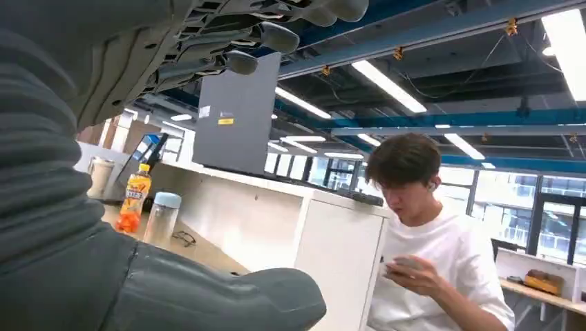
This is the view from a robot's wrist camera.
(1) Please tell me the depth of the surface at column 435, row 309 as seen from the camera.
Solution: approx. 29.1 inches
